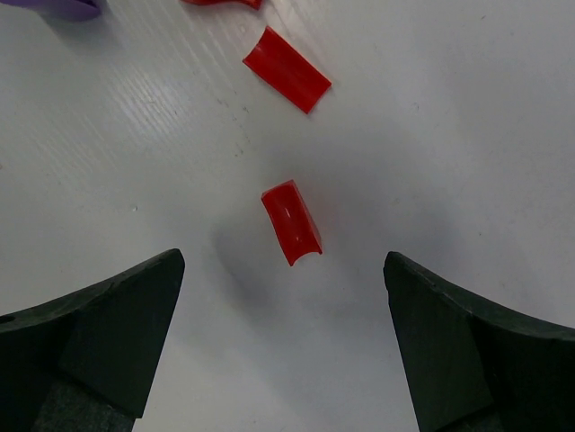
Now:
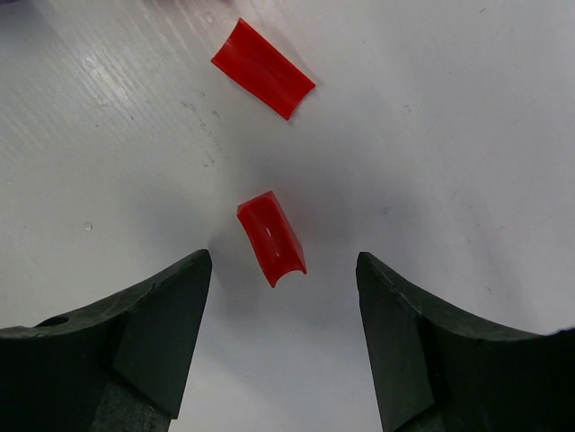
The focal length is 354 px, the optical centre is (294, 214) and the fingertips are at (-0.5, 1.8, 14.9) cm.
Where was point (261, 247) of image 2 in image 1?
[282, 230]
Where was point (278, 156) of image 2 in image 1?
[299, 147]
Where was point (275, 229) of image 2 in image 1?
[295, 214]
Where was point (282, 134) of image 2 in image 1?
[302, 127]
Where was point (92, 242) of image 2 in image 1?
[135, 222]
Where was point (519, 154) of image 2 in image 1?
[525, 150]
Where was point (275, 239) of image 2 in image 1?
[294, 222]
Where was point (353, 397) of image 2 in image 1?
[370, 388]
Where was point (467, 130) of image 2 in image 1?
[473, 127]
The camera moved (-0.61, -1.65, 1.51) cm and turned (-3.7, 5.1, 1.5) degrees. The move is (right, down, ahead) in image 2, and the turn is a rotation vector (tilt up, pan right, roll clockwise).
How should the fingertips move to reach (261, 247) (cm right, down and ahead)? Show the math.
Same point in image 1: (282, 230)
Lens distortion: small
Without the rotation = (282, 230) rotated by (3.7, -5.1, -1.5) degrees = (250, 208)
Disparity in y = 208 - 247 = -39 px
Pixels from centre = 208 - 214 = -6 px
Depth = (focal length · move down - pixels from centre · move ahead) / disparity = (354 · (-1.65) - (-6) · 1.51) / (-39) = (-584.1 - (-9.06)) / (-39) = -575.04 / (-39) = 14.7 cm
Right of the camera = (x - centre x) · depth / focal length = (261 - 294) · 14.7 / 354 = -1.4 cm
Down from the camera = (y - centre y) · depth / focal length = (247 - 214) · 14.7 / 354 = 1.4 cm
From the fingertips = (right, down, depth) - fingertips = (-1.4, 1.4, 14.7) - (-0.5, 1.8, 14.9) = (-0.9, -0.4, -0.2) cm
Would the fingertips close on that exact spot? yes
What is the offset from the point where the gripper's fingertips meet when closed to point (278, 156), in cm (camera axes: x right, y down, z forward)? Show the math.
Same point in image 1: (299, 147)
Lens distortion: small
Without the rotation = (299, 147) rotated by (3.7, -5.1, -1.5) degrees = (265, 123)
Disparity in y = 123 - 156 = -33 px
Pixels from centre = 123 - 214 = -91 px
Depth = (focal length · move down - pixels from centre · move ahead) / disparity = (354 · (-1.65) - (-91) · 1.51) / (-33) = (-584.1 - (-137.41)) / (-33) = -446.69 / (-33) = 13.5 cm
Right of the camera = (x - centre x) · depth / focal length = (278 - 294) · 13.5 / 354 = -0.6 cm
Down from the camera = (y - centre y) · depth / focal length = (156 - 214) · 13.5 / 354 = -2.2 cm
From the fingertips = (right, down, depth) - fingertips = (-0.6, -2.2, 13.5) - (-0.5, 1.8, 14.9) = (-0.1, -4.0, -1.4) cm
Would the fingertips close on that exact spot? no
